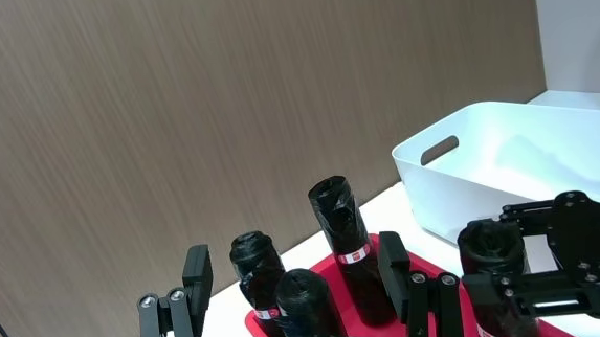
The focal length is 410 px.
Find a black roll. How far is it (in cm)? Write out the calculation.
Location: (307, 305)
Edge pixels: (278, 304), (334, 302)
Apparent span = √((334 - 278)² + (304 - 302)²) = 56 px
True span ≈ 4.0 cm
Depth = focal length · true span / apparent span = 410 · 4.0 / 56 = 29.3 cm
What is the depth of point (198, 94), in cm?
53.3
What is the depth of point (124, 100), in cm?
49.3
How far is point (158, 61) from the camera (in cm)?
50.6
